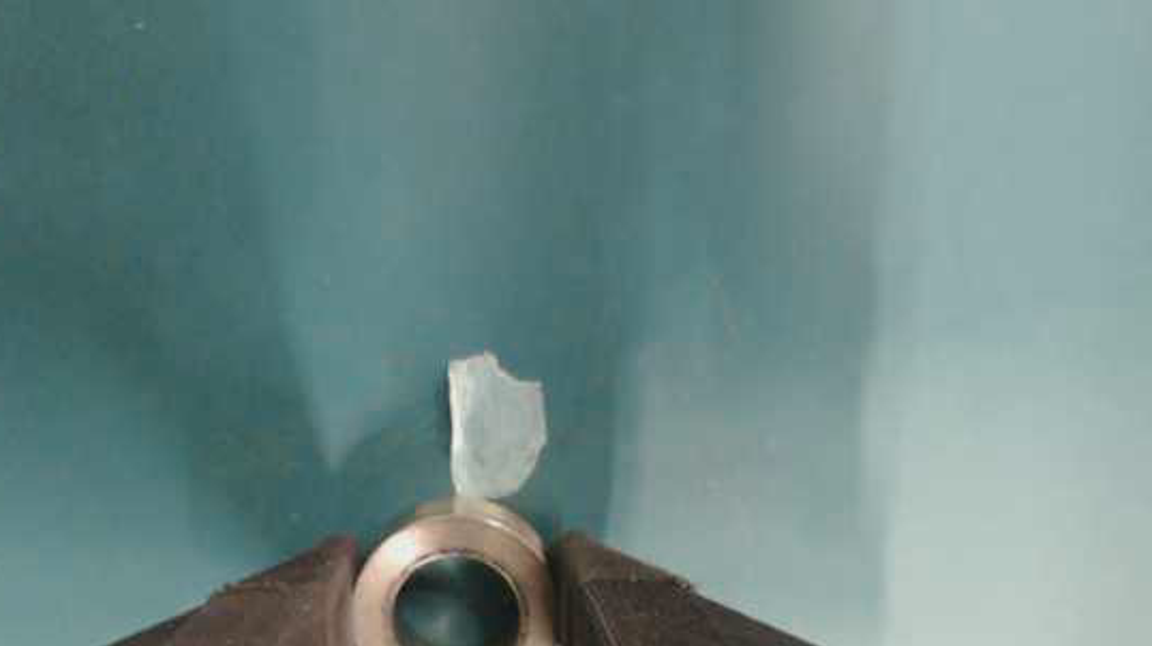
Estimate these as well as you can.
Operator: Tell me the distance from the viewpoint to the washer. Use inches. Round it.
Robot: 7 in
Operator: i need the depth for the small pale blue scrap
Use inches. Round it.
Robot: 7 in
